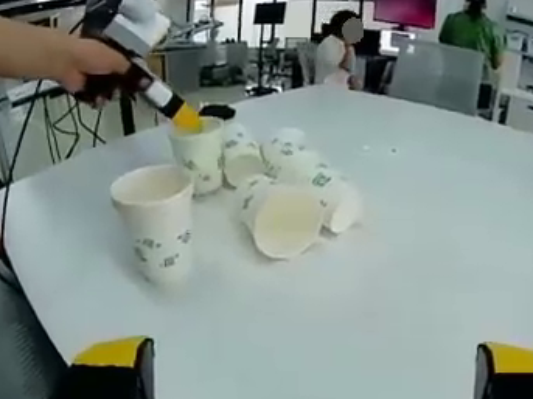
the paper cup at 282,215 width, estimated: 7.9 cm
d(the paper cup at 282,215, the white cup at 153,204): 12.1 cm
closer: the paper cup at 282,215 or the white cup at 153,204: The white cup
